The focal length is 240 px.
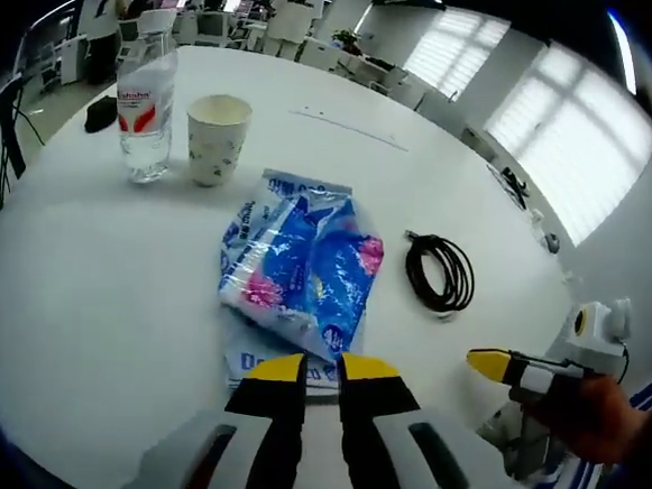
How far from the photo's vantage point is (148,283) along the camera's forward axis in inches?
5.76

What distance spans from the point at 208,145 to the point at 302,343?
181 millimetres

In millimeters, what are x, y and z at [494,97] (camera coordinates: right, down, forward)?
(2156, -1905, 2002)

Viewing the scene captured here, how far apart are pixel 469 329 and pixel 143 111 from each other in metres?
0.435

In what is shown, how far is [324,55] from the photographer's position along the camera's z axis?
7.795 ft

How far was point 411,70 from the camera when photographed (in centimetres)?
335.5

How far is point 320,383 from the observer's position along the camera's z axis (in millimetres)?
143

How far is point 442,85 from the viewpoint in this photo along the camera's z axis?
2817mm

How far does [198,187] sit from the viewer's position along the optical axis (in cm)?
21.9

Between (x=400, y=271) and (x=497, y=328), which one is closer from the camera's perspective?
(x=400, y=271)

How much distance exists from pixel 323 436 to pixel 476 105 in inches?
140.00

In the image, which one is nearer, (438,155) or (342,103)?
(342,103)

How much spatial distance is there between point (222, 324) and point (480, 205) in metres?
0.707

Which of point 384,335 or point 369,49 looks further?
point 369,49

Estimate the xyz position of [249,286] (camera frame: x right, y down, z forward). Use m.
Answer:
(-0.054, 0.029, 0.159)

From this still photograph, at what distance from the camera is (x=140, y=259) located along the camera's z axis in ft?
0.500

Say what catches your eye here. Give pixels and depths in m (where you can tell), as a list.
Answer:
- paper cup [217, 135]: 0.172 m
- white round table [90, 286]
- coiled cable [439, 273]
- clear water bottle [146, 105]

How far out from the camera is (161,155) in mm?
183
